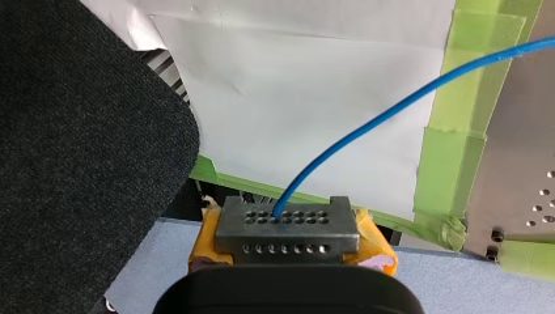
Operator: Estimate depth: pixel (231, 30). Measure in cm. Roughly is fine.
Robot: 34 cm
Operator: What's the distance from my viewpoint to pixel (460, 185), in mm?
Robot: 332 mm
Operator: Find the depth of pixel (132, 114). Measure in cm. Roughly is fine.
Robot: 40 cm
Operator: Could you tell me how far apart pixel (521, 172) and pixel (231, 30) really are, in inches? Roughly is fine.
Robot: 10 in
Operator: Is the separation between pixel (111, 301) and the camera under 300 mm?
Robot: no
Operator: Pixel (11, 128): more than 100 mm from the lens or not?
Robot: yes
